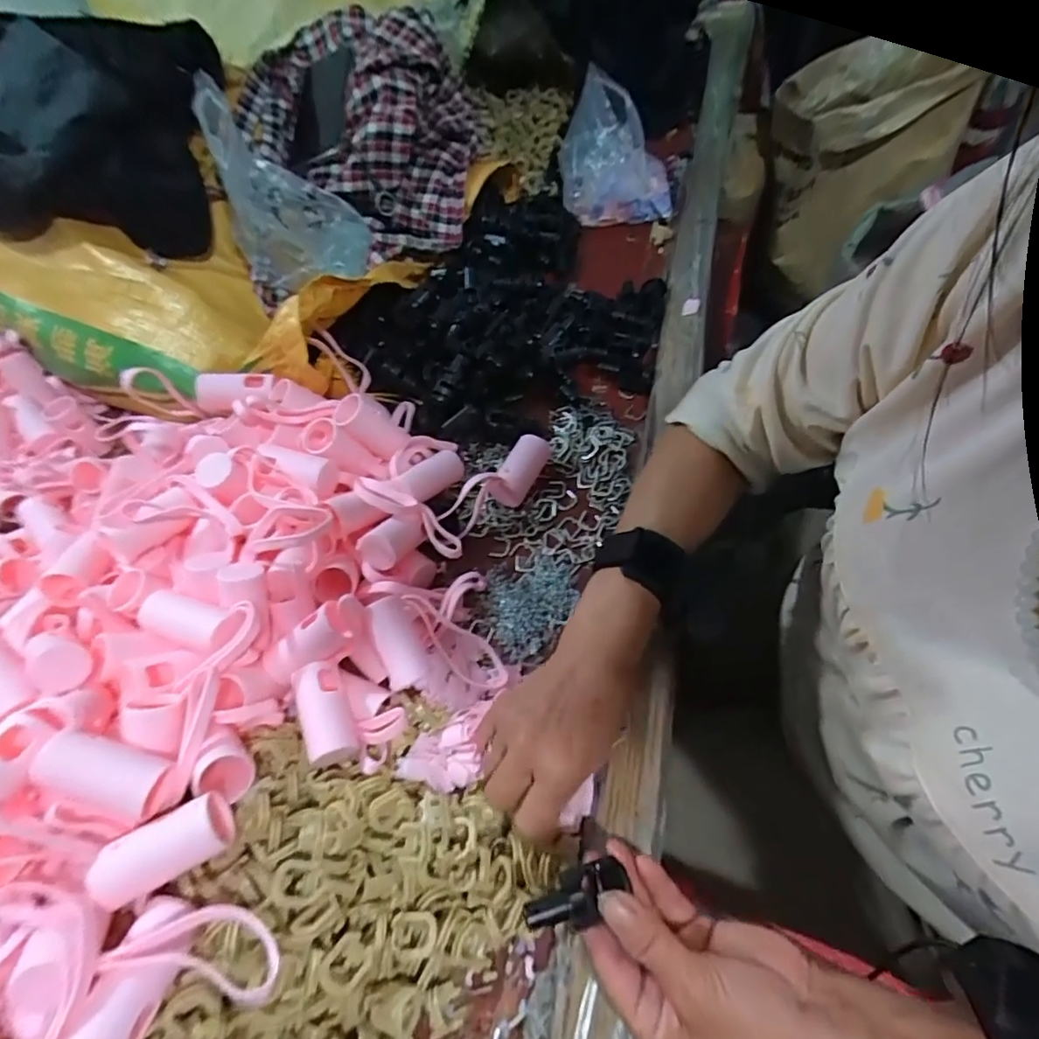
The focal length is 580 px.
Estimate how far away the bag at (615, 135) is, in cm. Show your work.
Endpoints: (593, 64), (613, 224)
Physical size ~ 19.3 cm
Apparent size = sqrt((613 - 593)**2 + (224 - 64)**2) = 161 px
Distance = focal length * physical size / apparent size = 580 * 19.3 / 161 = 69.5 cm
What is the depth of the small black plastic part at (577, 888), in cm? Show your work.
Endpoints: (531, 930), (616, 858)
Physical size ~ 5.5 cm
Apparent size = sqrt((616 - 531)**2 + (930 - 858)**2) = 111 px
Distance = focal length * physical size / apparent size = 580 * 5.5 / 111 = 28.7 cm
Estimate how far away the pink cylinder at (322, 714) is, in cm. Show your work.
Endpoints: (313, 662), (338, 762)
Physical size ~ 6.8 cm
Apparent size = sqrt((338 - 313)**2 + (762 - 662)**2) = 103 px
Distance = focal length * physical size / apparent size = 580 * 6.8 / 103 = 38.3 cm
